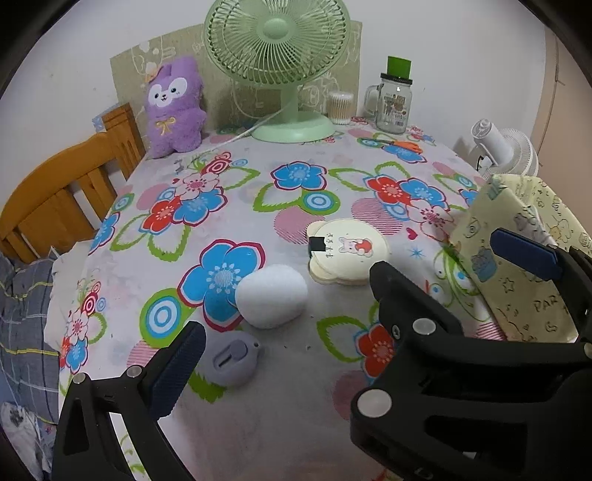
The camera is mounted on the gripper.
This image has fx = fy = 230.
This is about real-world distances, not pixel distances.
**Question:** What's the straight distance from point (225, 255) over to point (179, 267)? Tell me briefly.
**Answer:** I get 48 mm.

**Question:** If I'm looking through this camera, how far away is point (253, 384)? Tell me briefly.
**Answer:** It's about 135 mm away.

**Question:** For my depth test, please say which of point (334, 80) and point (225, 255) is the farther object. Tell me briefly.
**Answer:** Point (334, 80) is the farther one.

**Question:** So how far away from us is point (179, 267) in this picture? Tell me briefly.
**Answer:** It's roughly 199 mm from the lens.

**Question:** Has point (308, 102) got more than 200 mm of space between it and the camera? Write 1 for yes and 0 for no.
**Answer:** 1

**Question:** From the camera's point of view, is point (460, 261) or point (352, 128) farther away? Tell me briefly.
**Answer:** Point (352, 128) is deeper.

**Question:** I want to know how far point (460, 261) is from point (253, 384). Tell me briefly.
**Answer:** It comes to 223 mm.

